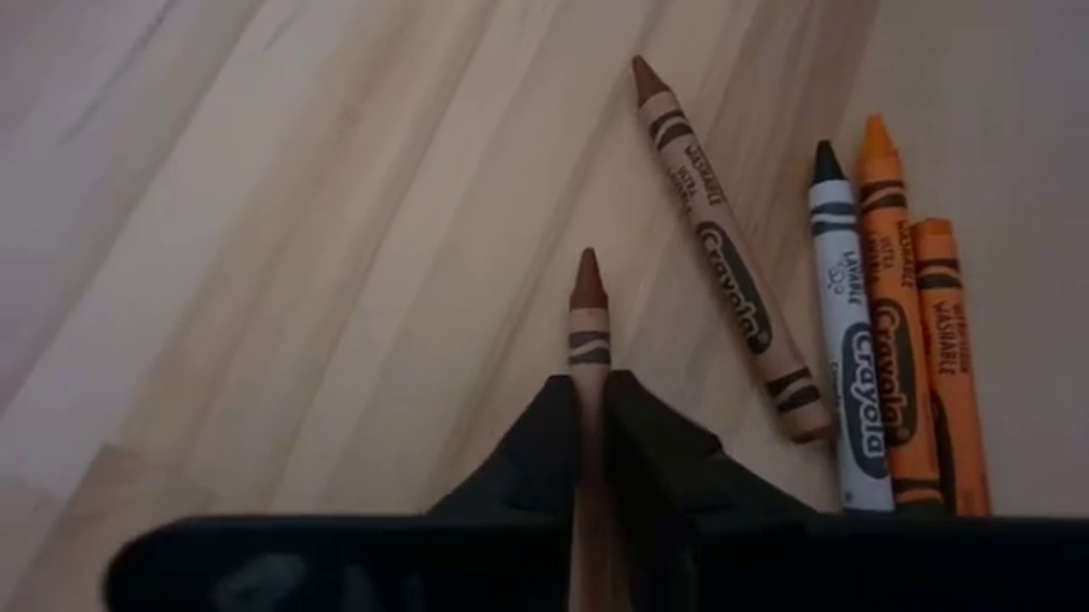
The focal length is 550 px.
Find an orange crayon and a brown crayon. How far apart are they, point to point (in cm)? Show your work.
Orange crayon: at (887, 232), depth ~ 9.4 cm
Brown crayon: at (769, 342), depth ~ 8.9 cm
Offset across the image ~ 2.9 cm
Depth offset = 9.4 - 8.9 = 0.5 cm
Straight-line distance = sqrt(offset across the image**2 + depth offset**2) = sqrt(2.9**2 + 0.5**2) = 2.9 cm
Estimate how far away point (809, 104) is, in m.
0.103
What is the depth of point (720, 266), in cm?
9.3
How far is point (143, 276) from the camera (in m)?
0.098
